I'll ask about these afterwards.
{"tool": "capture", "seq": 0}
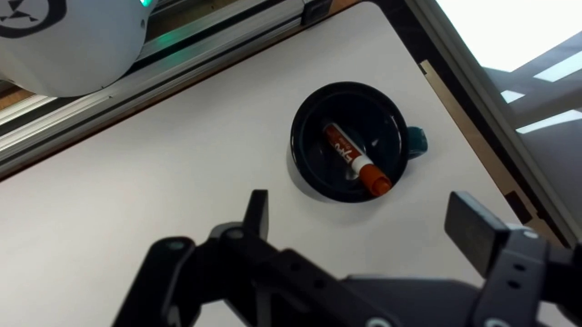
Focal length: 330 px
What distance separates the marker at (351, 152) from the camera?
Roughly 32.1 centimeters.
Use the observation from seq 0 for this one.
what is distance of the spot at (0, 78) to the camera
Roughly 30.3 centimeters.
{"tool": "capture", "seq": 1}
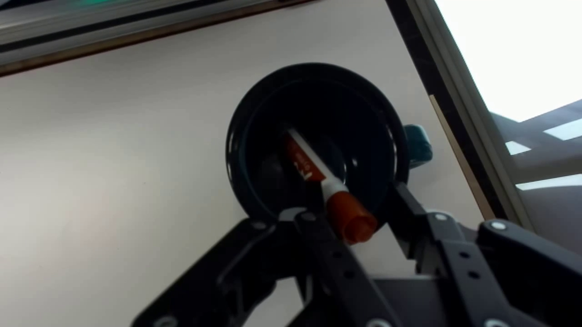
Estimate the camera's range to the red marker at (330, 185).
Roughly 17.8 centimeters.
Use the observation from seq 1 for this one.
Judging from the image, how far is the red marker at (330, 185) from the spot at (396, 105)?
Roughly 15.5 centimeters.
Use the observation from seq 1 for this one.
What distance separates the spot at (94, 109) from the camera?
Roughly 25.6 centimeters.
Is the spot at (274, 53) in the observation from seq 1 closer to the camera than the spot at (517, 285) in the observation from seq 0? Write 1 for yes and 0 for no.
0
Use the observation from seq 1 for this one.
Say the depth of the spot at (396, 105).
Roughly 29.8 centimeters.
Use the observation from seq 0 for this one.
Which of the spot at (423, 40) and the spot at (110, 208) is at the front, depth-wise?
The spot at (110, 208).
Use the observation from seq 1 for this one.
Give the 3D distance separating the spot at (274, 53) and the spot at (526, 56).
Roughly 94.9 centimeters.
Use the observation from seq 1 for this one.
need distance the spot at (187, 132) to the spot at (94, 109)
Roughly 7.2 centimeters.
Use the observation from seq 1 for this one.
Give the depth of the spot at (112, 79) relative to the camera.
Roughly 26.2 centimeters.
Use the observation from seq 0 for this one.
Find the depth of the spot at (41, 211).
Roughly 32.9 centimeters.
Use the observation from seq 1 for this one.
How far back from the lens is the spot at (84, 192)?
Roughly 24.4 centimeters.
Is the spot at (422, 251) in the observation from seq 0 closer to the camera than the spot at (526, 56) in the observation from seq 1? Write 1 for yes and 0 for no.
1
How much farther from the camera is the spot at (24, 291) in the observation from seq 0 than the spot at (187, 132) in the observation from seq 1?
5.2 centimeters.
